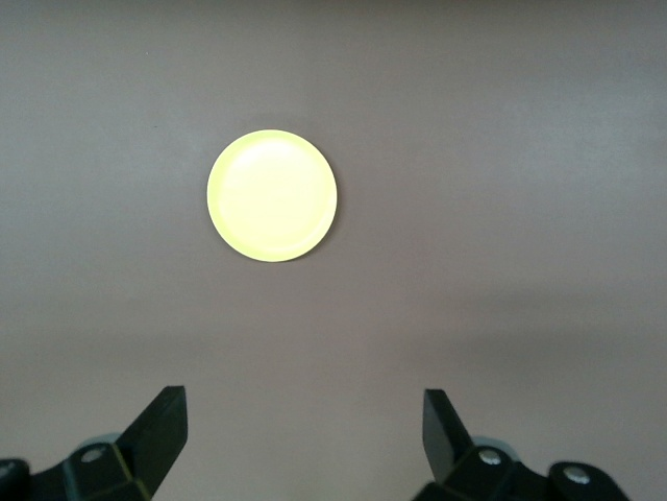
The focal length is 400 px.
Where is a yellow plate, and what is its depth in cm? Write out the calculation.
Position in the image: (272, 183)
Edge pixels: (272, 130), (272, 261)
Span in the image = 261 - 130 = 131 px
Physical span ≈ 18.6 cm
Depth = focal length · physical span / span in the image = 400 · 18.6 / 131 = 56.8 cm
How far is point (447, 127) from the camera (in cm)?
57.1
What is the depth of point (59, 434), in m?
0.649
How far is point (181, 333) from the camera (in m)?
0.622
